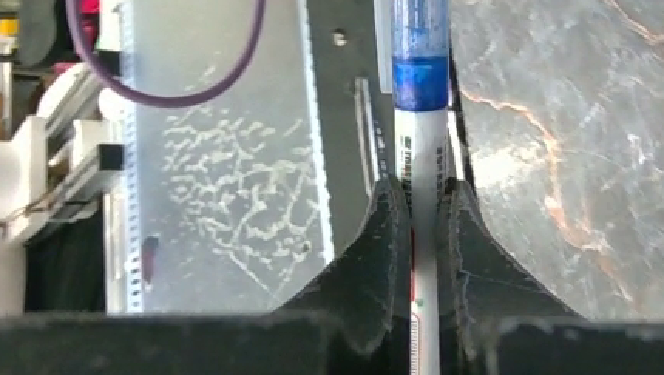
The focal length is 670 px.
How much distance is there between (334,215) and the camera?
0.406 metres

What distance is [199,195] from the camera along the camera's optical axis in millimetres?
578

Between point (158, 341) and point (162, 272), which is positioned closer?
point (158, 341)

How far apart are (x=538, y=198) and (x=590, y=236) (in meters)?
0.031

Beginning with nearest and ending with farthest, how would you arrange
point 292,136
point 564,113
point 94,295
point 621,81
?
point 621,81 → point 564,113 → point 292,136 → point 94,295

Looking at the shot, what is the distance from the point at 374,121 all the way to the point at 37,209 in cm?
68.3

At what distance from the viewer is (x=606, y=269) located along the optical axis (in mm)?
249

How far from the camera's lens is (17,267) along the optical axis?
3.312 feet

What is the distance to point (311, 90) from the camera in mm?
431

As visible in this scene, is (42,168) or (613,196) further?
(42,168)

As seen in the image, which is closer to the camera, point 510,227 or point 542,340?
point 542,340

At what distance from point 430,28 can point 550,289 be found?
0.178 m

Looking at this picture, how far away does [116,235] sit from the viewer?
76.7 centimetres

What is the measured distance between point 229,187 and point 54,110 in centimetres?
49.5

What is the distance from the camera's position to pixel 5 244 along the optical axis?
3.297 ft

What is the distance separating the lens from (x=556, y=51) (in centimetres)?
26.7

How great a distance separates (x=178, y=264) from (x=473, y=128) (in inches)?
14.64

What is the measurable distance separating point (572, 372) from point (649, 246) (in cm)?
22.6

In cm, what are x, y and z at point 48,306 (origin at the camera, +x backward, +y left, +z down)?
(-101.3, 38.3, 16.0)

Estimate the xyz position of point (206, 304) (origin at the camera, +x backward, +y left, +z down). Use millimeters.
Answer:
(-561, 95, 91)

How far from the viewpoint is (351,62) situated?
391 mm

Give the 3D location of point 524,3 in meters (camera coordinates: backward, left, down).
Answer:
(-0.281, -0.085, -0.081)

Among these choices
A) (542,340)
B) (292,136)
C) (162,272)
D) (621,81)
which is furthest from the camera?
(162,272)
